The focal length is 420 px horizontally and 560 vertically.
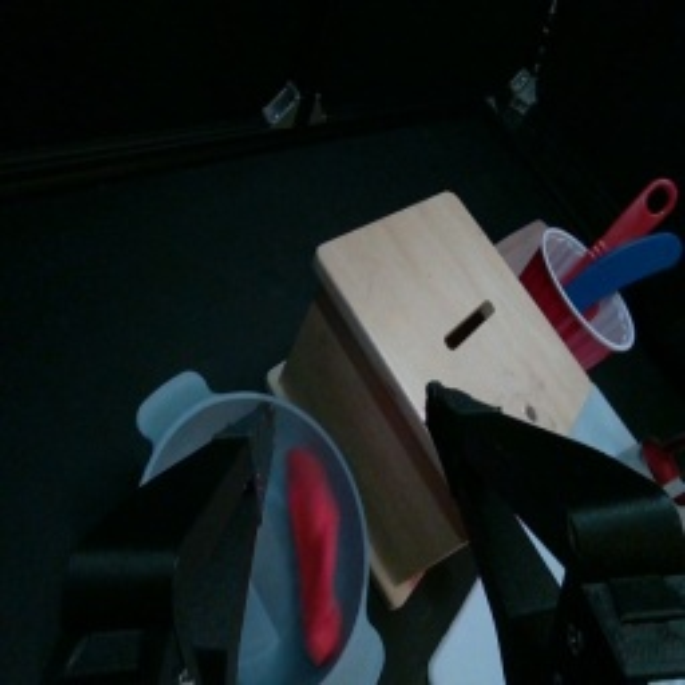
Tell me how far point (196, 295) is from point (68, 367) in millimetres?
103

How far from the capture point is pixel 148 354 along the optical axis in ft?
1.036

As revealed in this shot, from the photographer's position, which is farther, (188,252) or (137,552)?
(188,252)

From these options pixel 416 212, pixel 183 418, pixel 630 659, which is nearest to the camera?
pixel 630 659

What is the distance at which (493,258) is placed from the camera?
0.332m

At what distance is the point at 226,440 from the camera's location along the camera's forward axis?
111mm

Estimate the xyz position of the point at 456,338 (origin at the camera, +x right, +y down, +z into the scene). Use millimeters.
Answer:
(75, -2, 276)

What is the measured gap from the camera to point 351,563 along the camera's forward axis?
251 mm

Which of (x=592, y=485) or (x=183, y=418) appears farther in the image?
(x=183, y=418)

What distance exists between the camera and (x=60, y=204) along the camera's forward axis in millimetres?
338

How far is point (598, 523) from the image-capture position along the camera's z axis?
7.2 centimetres

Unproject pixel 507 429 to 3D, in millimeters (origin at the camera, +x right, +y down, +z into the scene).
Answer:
(41, 16, 104)

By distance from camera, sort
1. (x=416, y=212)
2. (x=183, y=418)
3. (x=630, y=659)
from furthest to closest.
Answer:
(x=416, y=212)
(x=183, y=418)
(x=630, y=659)

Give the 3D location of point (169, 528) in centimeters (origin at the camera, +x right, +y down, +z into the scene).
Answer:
(-3.2, 2.6, 7.7)

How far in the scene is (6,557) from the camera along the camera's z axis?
0.234 meters

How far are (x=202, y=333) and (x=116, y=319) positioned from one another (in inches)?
2.49

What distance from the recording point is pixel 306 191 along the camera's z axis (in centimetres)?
46.9

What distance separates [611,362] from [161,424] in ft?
1.825

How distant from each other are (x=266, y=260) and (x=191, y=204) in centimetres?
8.1

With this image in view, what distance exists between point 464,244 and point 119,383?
26.8 centimetres

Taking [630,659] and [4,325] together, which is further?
[4,325]

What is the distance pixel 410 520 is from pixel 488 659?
0.121m

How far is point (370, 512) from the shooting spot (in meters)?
0.296
